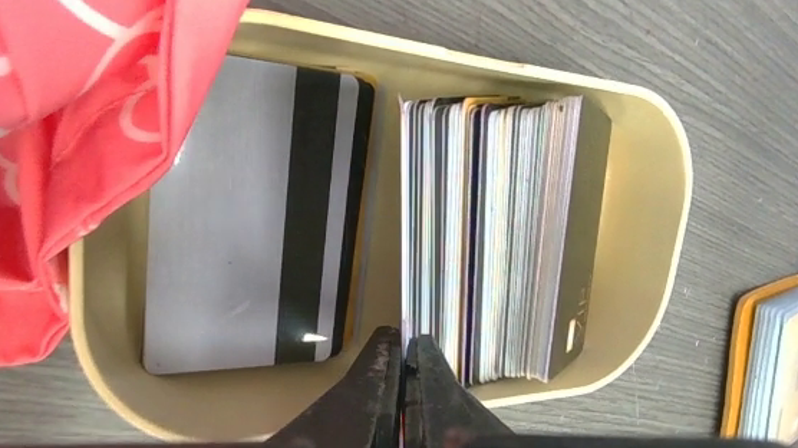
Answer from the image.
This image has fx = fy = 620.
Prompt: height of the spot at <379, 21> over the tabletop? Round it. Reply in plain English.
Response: Relative to the tabletop, the height of the spot at <379, 21> is 0 cm.

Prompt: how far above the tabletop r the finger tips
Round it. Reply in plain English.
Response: The fingertips are 6 cm off the tabletop.

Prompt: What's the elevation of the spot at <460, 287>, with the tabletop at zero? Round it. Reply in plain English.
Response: The spot at <460, 287> is 4 cm above the tabletop.

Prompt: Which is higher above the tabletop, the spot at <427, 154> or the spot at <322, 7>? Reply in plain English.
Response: The one that's higher is the spot at <427, 154>.

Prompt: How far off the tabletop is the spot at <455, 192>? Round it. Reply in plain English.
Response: Measured up from the tabletop, the spot at <455, 192> is at 4 cm.

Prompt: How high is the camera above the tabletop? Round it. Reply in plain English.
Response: The lens's height over the tabletop is 18 cm.

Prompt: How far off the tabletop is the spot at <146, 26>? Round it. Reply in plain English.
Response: Relative to the tabletop, the height of the spot at <146, 26> is 8 cm.

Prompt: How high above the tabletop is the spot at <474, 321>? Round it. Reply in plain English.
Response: Relative to the tabletop, the height of the spot at <474, 321> is 4 cm.

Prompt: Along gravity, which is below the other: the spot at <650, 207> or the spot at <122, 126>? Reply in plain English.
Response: Of the spot at <650, 207> and the spot at <122, 126>, the spot at <650, 207> is lower.

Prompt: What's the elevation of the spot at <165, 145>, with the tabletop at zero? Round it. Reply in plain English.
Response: The spot at <165, 145> is 7 cm above the tabletop.

